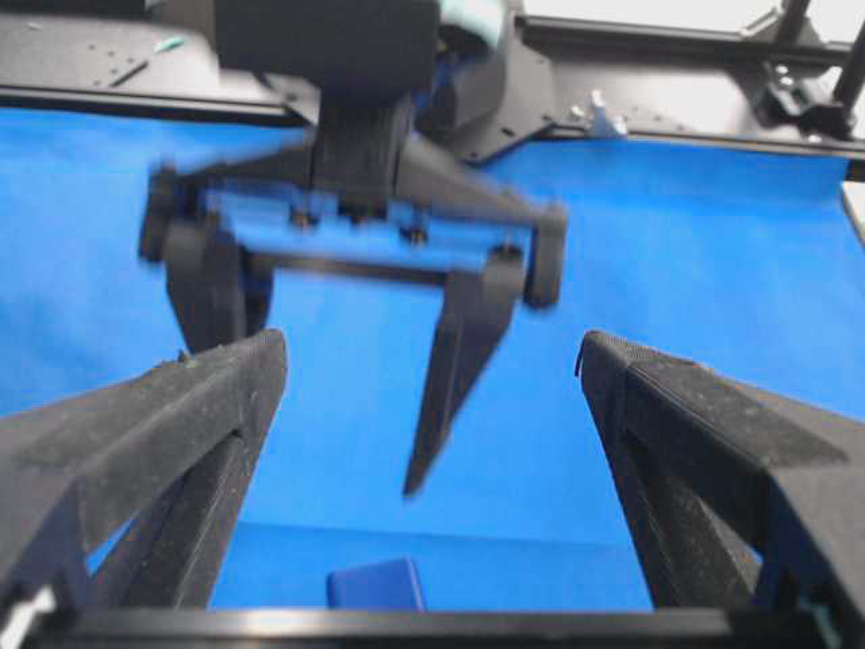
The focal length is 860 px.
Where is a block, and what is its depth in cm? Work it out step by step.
Position in the image: (375, 583)
Edge pixels: (326, 584), (419, 584)
Size in the image = 419 − 326 = 93 px
Real size ≈ 4.1 cm
Depth = focal length × real size ÷ size in the image = 860 × 4.1 ÷ 93 = 37.9 cm
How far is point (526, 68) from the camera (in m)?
0.68
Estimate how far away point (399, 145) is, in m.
0.27
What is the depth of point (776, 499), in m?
0.09
